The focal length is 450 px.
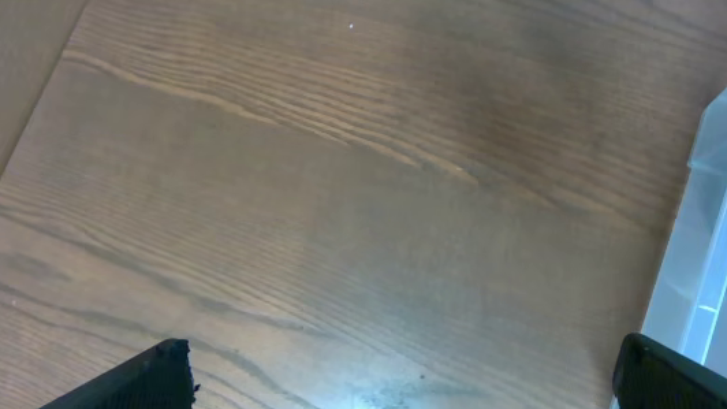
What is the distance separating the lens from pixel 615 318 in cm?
38.1

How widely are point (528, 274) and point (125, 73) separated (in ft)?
1.628

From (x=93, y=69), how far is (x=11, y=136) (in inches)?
4.81

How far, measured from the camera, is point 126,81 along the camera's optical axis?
526 mm

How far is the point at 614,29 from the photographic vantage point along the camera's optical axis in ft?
1.416

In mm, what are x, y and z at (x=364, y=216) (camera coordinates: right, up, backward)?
(2, -12, -443)

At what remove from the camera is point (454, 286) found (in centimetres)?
41.3

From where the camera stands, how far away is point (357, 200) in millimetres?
447

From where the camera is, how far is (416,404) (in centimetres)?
40.0

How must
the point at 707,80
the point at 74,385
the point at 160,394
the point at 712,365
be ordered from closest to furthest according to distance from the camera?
the point at 160,394 < the point at 712,365 < the point at 707,80 < the point at 74,385

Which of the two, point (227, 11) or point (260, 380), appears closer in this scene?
point (260, 380)

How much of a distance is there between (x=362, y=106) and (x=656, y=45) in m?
0.302

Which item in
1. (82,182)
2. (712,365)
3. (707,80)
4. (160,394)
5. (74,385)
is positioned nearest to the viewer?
(160,394)

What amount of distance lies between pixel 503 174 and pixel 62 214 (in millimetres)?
476

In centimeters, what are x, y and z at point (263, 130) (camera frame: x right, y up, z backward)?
(-10.6, 7.9, -48.2)

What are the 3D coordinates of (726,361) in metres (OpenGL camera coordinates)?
(0.310, -0.135, -0.355)

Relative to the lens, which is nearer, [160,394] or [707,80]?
[160,394]

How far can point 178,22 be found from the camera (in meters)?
0.530

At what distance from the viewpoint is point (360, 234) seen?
0.440 meters

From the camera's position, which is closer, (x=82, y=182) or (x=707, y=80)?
(x=707, y=80)

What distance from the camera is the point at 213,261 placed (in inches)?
18.23

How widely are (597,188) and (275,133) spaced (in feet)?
1.079

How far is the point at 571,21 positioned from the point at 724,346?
337 mm
